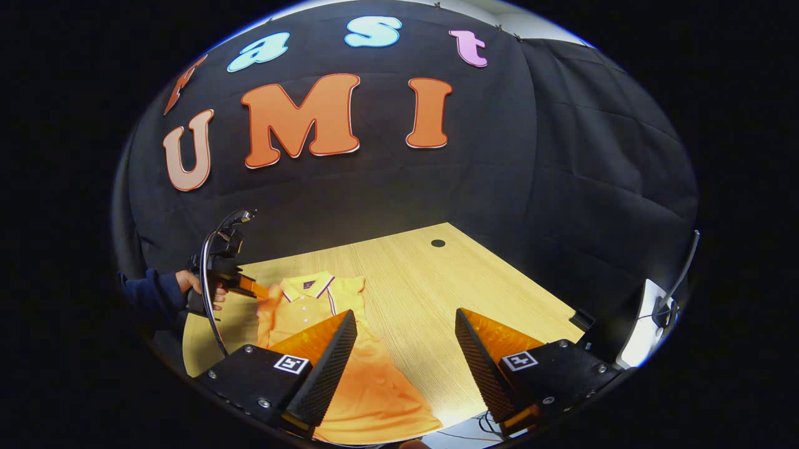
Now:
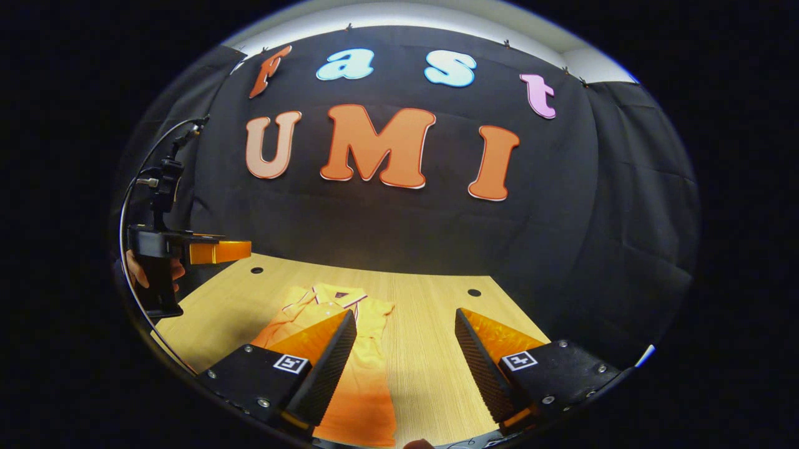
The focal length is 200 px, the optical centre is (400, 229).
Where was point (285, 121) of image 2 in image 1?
[198, 123]
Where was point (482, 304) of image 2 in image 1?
[450, 253]
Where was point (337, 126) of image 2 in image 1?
[253, 111]
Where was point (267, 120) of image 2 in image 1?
[180, 129]
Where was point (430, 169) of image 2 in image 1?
[362, 129]
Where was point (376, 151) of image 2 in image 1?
[300, 124]
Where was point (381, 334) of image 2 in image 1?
[364, 314]
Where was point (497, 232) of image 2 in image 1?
[444, 181]
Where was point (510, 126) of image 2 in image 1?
[441, 76]
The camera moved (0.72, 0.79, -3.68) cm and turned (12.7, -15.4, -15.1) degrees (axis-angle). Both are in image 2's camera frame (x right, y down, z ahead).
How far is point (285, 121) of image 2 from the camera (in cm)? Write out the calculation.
Match in image 1: (198, 123)
Lens distortion: too large to triangulate
Depth by eye ≈ 52.7 cm
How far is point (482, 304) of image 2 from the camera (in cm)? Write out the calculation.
Match in image 1: (450, 253)
Lens distortion: too large to triangulate
Depth by eye ≈ 56.7 cm
